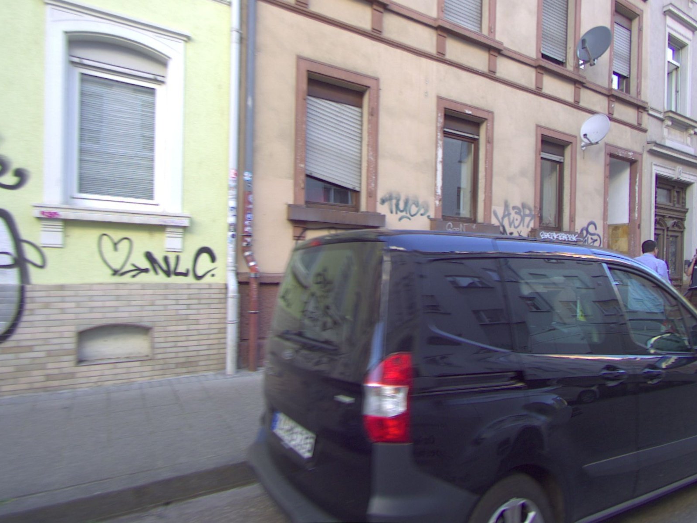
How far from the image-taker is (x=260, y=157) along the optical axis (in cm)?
564

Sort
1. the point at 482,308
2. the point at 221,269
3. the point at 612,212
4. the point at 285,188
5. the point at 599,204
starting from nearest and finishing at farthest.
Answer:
the point at 482,308 → the point at 221,269 → the point at 285,188 → the point at 599,204 → the point at 612,212

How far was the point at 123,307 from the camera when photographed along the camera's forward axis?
15.7 feet

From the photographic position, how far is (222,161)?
5.38m

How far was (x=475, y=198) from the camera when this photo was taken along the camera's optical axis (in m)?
7.82

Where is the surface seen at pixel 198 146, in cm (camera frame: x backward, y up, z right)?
(-522, 133, -181)

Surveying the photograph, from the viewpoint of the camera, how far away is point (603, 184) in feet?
31.4

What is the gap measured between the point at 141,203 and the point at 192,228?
64 cm

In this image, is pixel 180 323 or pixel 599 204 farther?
pixel 599 204

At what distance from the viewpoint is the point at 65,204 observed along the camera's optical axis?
14.8ft

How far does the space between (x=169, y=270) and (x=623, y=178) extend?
417 inches

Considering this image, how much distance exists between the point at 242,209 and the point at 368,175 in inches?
78.9

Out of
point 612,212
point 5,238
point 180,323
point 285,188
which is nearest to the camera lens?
point 5,238

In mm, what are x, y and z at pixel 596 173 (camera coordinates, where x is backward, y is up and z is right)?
(-9459, 1872, 5521)

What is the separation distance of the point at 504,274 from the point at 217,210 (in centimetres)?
410

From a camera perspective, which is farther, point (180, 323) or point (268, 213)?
point (268, 213)

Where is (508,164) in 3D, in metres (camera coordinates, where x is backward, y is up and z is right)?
(-8.05, 1.76, 3.02)

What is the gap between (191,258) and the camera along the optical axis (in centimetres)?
521

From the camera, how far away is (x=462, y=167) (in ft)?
27.1

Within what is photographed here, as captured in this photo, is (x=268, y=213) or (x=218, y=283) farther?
(x=268, y=213)

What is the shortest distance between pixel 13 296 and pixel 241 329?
2322 mm

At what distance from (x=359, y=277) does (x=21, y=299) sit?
4135 millimetres

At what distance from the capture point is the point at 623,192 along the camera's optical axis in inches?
411
